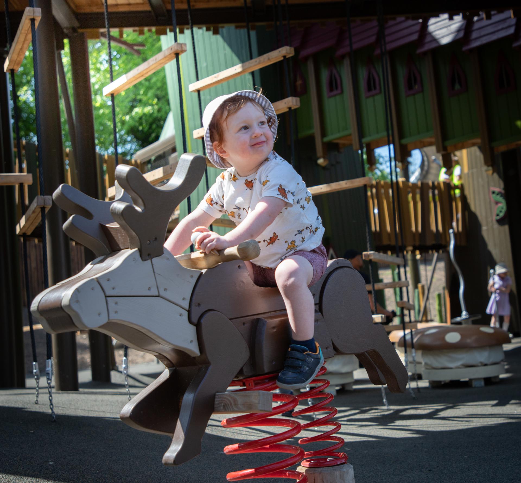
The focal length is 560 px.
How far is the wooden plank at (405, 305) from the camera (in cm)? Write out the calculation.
Endpoints: (396, 302), (414, 308)
Actual size ≈ 17.2 cm
Size in the image = √((414 − 396)² + (308 − 302)²) = 19 px
Distance = focal length × actual size ÷ size in the image = 560 × 17.2 ÷ 19 = 506.9 cm
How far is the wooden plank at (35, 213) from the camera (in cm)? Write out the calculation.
Endpoints: (47, 195), (19, 235)
Actual size ≈ 33.6 cm
Size in the image = √((47 − 19)² + (235 − 195)²) = 49 px
Distance = focal length × actual size ÷ size in the image = 560 × 33.6 ÷ 49 = 384.0 cm
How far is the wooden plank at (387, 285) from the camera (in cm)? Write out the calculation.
Endpoints: (365, 287), (408, 282)
Actual size ≈ 38.7 cm
Size in the image = √((408 − 365)² + (287 − 282)²) = 43 px
Distance = focal length × actual size ÷ size in the image = 560 × 38.7 ÷ 43 = 504.0 cm
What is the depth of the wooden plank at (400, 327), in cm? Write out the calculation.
Endpoints: (384, 327), (418, 323)
Actual size ≈ 32.3 cm
Size in the image = √((418 − 384)² + (327 − 323)²) = 34 px
Distance = focal length × actual size ÷ size in the image = 560 × 32.3 ÷ 34 = 532.0 cm
